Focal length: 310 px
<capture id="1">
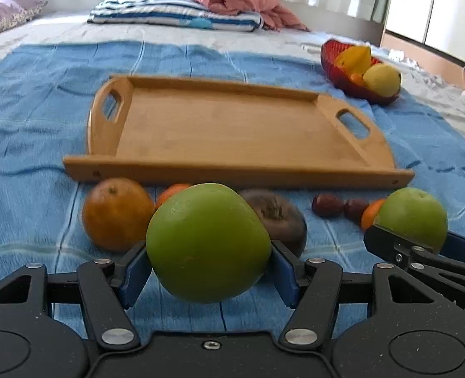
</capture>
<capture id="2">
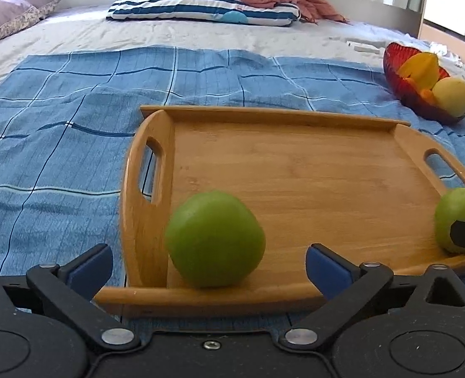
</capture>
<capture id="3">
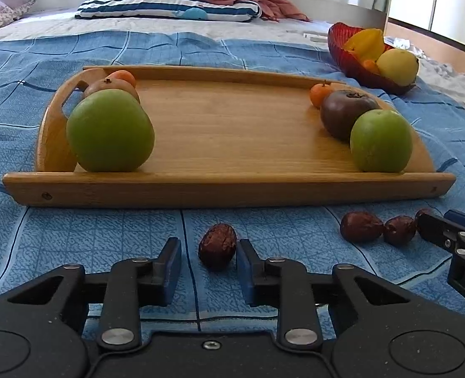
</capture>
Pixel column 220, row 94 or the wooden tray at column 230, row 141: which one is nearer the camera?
the wooden tray at column 230, row 141
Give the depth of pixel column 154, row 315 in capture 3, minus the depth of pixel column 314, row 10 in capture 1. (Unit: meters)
-1.513 m
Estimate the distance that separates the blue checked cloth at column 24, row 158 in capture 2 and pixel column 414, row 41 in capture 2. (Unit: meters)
~1.635 m
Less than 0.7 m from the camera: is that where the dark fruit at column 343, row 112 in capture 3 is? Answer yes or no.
yes
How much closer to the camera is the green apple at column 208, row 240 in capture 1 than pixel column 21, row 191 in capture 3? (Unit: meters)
0.049 m
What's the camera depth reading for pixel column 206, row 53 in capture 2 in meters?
~0.558 m
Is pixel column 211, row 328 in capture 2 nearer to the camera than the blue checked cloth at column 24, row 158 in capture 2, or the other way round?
pixel column 211, row 328 in capture 2
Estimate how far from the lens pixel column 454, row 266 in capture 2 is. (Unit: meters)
~0.204 m
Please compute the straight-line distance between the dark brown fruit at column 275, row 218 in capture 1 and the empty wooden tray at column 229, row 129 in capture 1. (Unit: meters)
~0.200 m
